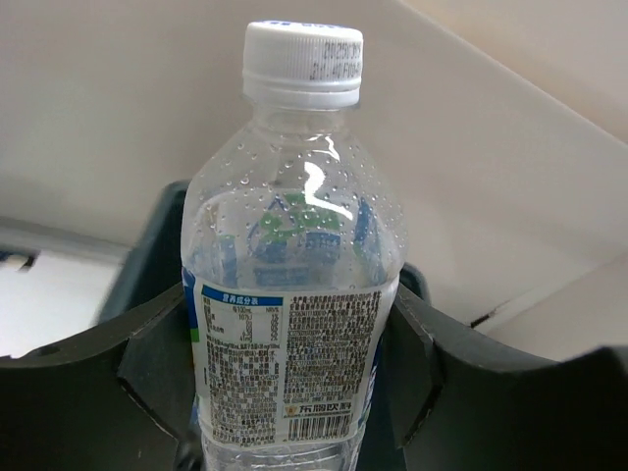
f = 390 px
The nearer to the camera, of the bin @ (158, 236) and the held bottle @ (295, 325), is the held bottle.
